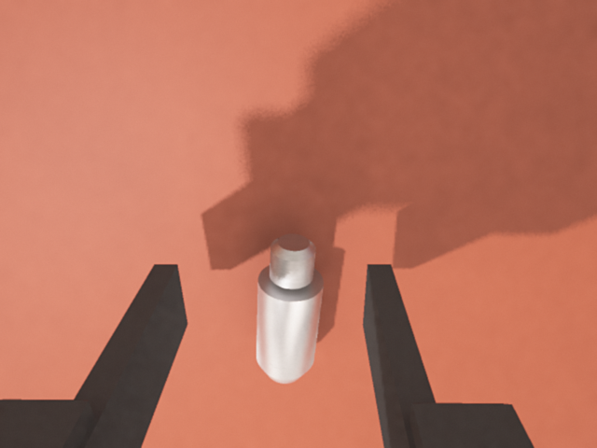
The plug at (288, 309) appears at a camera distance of 122 mm.
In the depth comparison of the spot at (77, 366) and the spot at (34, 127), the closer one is the spot at (34, 127).
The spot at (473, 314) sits 150 mm from the camera.
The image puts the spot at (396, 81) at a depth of 109 mm.
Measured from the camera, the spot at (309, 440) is 189 mm away.
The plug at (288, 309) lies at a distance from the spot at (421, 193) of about 53 mm.
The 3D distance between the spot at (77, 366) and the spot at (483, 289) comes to 157 mm.
